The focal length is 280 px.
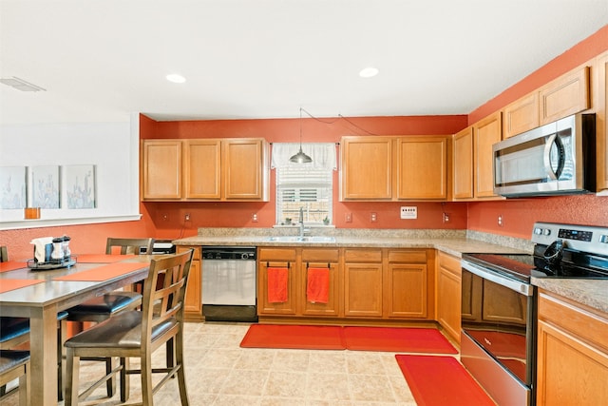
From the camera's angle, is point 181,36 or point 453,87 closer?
point 181,36

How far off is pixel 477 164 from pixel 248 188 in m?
2.55

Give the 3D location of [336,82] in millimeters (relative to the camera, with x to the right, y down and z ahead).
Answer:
(317, -1167, 2752)

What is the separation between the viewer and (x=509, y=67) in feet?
7.98

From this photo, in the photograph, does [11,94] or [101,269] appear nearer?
[101,269]

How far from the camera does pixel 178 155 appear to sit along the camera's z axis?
3621 millimetres

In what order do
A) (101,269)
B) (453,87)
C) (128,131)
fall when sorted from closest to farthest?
(101,269), (453,87), (128,131)

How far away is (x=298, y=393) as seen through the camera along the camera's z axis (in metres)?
2.06

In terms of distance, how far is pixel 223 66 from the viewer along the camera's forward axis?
245cm

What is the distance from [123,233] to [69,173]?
2022 millimetres

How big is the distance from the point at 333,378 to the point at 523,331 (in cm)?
135

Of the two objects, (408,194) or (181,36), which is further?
(408,194)

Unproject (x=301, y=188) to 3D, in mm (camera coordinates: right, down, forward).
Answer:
(-33, -196, 3914)

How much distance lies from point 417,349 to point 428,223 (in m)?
1.64

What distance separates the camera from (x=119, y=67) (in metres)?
2.47

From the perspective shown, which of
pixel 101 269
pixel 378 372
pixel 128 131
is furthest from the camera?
pixel 128 131

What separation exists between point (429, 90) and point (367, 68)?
0.89 m

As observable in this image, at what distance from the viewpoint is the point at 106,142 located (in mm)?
4344

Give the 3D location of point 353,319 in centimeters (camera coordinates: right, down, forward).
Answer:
(56, 130, 318)

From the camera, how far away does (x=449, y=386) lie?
2139 mm

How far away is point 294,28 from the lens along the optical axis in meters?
1.92

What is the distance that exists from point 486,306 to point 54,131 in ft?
19.5

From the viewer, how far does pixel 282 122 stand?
388 cm
